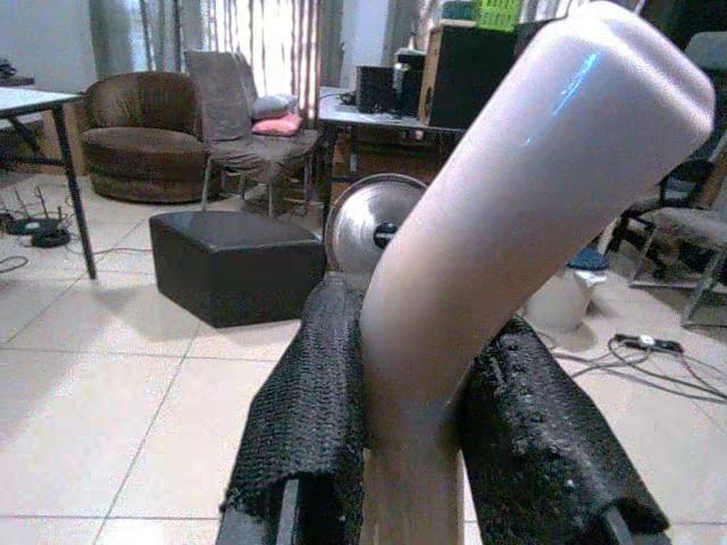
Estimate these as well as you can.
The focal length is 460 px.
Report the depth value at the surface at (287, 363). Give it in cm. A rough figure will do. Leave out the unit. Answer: 7
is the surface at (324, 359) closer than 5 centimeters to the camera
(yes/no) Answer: no
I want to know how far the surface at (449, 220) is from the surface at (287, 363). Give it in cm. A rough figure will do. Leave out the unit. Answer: 3
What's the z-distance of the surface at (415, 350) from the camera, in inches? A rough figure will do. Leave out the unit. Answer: 3
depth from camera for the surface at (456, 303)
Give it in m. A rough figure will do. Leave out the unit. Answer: 0.07
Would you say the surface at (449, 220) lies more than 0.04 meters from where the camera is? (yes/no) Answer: yes
